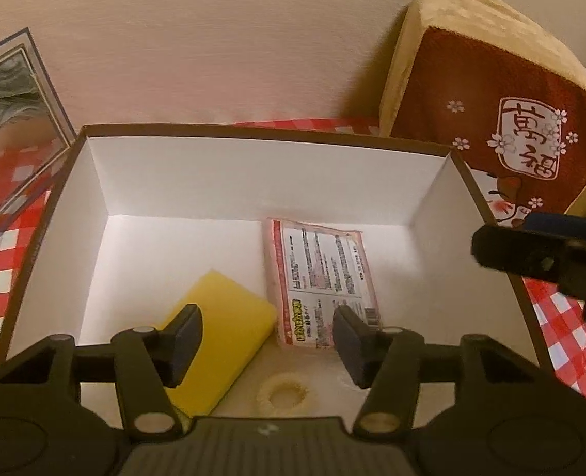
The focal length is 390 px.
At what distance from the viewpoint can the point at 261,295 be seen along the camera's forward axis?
34.1cm

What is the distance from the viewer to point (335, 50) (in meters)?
0.469

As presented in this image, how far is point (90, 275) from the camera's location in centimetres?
32.0

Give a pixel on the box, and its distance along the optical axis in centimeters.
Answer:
[72,221], 27.5 centimeters

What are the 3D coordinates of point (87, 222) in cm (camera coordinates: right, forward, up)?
(-18.3, 31.0, 1.2)

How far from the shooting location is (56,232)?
0.243m

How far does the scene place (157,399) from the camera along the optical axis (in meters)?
0.068

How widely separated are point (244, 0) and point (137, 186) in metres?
0.250

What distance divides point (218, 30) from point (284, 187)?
21.8 cm

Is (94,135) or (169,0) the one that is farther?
(169,0)

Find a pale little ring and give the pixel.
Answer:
(283, 395)

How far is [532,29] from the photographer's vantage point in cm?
32.7

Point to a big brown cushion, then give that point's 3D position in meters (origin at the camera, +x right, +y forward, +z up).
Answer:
(495, 108), at (0.190, 0.308, 0.117)

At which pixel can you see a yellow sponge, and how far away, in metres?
[223, 334], 0.286 metres

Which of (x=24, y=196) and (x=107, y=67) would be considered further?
(x=107, y=67)

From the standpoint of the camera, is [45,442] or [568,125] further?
[568,125]

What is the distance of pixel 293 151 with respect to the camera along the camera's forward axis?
0.330m

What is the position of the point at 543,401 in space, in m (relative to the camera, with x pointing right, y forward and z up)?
(0.050, 0.060, -0.033)

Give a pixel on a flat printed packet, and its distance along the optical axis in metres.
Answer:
(321, 273), 0.359 metres

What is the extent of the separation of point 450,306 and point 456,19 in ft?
0.868

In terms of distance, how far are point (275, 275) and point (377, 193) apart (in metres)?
0.134

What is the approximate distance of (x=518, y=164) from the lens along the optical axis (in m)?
0.341
